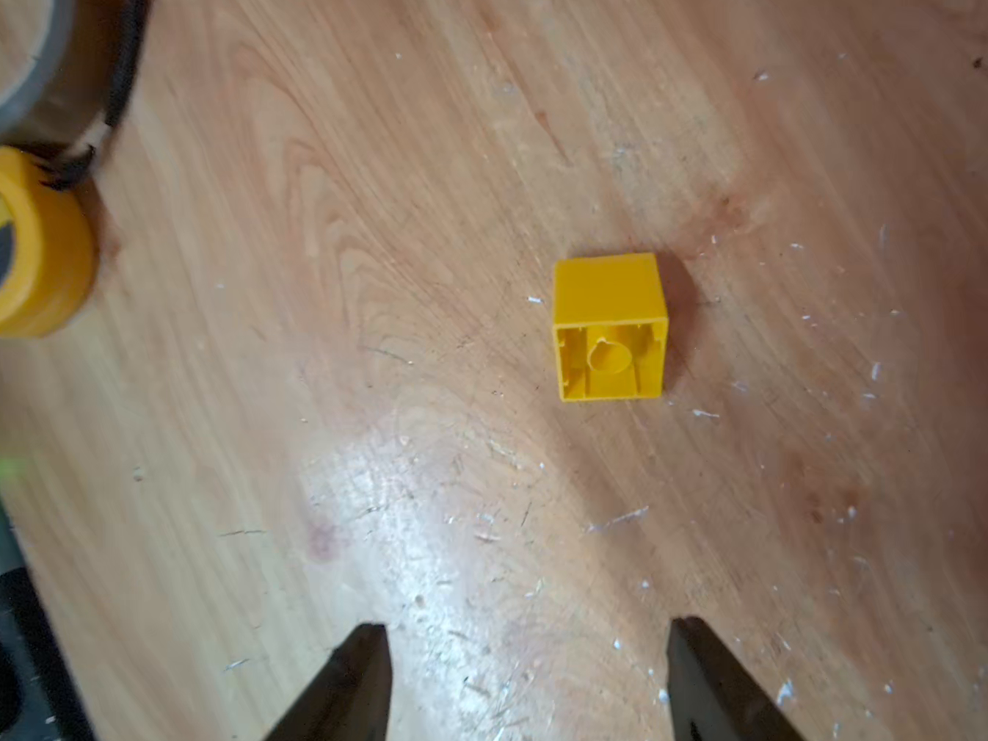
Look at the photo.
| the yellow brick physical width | 3.2 centimeters. |
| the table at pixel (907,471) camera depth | 15.4 centimeters. |
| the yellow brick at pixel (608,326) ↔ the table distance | 10.7 centimeters. |
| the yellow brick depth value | 13.7 centimeters. |
